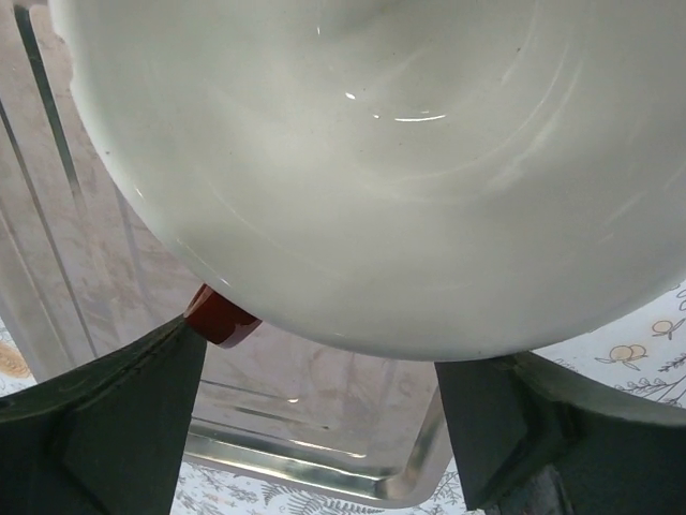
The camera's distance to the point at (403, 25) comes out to 130 mm.
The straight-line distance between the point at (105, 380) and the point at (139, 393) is 11 mm.
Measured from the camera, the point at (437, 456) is 272 mm away.
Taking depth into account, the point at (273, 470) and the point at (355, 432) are 85 mm apart.
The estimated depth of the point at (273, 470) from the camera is 319 mm.
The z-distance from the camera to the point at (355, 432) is 273 mm.
